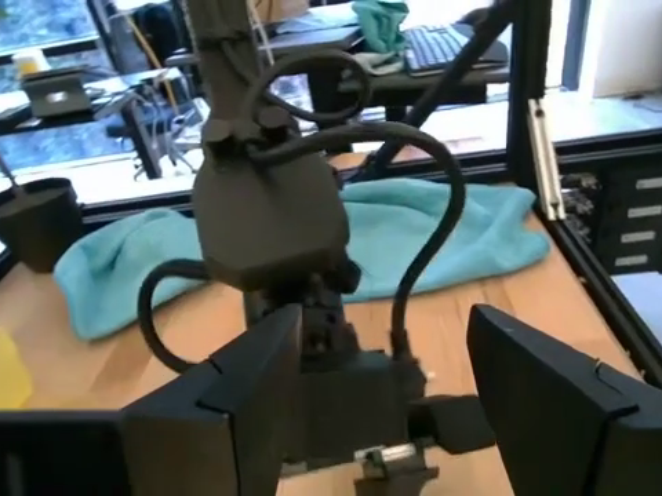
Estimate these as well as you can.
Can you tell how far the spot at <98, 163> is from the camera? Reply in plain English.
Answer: The spot at <98, 163> has a depth from the camera of 11.2 ft.
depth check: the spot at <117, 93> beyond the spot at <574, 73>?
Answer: No
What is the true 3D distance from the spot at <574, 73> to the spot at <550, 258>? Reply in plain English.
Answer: A straight line from the spot at <574, 73> to the spot at <550, 258> would be 11.1 ft long.
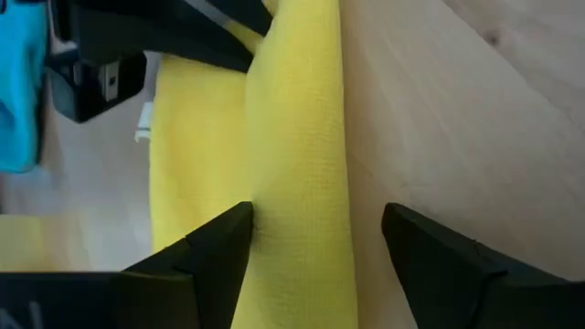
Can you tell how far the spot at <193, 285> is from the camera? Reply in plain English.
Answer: The spot at <193, 285> has a depth from the camera of 0.2 ft.
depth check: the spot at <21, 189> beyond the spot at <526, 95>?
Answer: Yes
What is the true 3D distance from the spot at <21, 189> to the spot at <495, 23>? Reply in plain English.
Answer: A straight line from the spot at <21, 189> to the spot at <495, 23> would be 1.8 ft long.
